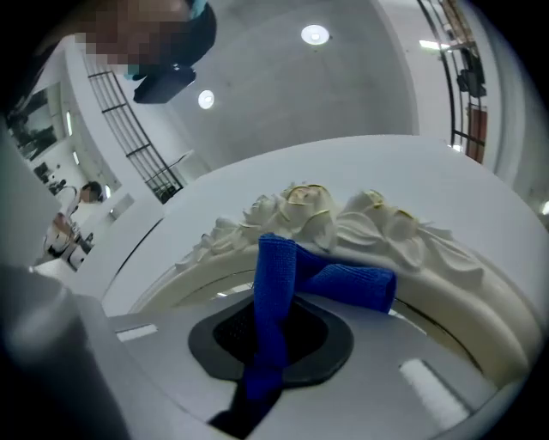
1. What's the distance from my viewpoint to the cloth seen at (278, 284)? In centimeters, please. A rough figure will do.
7 cm
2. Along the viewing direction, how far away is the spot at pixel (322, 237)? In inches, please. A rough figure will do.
4 in
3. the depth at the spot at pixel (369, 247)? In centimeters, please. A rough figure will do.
7 cm
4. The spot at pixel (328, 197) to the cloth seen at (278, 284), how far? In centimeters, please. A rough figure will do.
8 cm
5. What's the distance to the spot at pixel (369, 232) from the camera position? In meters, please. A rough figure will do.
0.08 m
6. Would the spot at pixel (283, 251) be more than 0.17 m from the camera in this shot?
no
